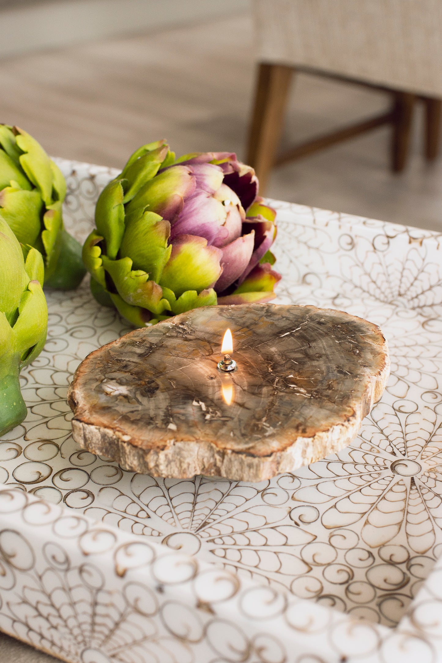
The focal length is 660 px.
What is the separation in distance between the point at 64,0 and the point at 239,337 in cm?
269

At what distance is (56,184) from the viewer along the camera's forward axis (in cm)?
56

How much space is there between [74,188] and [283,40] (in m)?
0.71

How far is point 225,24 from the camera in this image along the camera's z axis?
325 centimetres

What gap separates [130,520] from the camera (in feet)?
1.26

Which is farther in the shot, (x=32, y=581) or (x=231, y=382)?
(x=231, y=382)

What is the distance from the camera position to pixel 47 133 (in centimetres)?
176

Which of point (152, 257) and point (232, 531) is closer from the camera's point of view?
point (232, 531)

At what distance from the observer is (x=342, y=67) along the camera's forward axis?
3.99 ft

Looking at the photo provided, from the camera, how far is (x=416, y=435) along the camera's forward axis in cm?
46

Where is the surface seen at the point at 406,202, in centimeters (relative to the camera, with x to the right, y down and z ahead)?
(42, -29, 148)

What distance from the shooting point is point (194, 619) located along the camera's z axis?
28 cm

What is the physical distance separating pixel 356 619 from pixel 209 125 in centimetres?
176

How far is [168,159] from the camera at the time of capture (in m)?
0.53

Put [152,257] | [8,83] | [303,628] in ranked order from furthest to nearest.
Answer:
[8,83]
[152,257]
[303,628]

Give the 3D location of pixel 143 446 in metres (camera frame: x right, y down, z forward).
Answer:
(-0.04, 0.06, 0.35)

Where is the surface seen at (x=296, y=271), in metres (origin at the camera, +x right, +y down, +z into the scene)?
(0.08, -0.06, 0.65)

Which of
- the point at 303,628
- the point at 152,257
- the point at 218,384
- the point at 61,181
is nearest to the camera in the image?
the point at 303,628

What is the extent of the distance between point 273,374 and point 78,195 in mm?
401

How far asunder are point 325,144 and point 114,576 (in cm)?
140

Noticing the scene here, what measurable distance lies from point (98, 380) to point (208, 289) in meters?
0.13

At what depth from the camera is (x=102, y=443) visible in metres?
0.36
